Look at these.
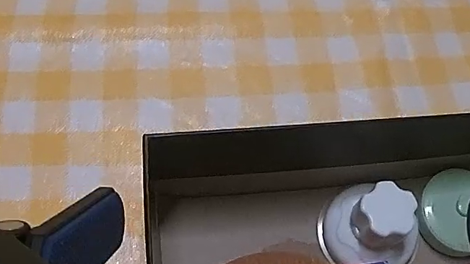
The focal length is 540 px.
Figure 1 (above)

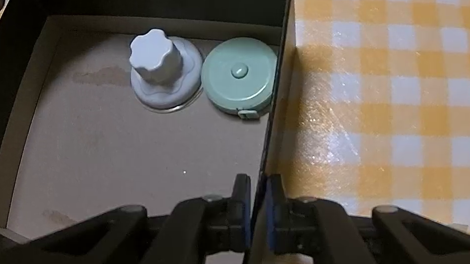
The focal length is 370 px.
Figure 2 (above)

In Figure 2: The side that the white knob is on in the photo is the left.
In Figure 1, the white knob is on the right.
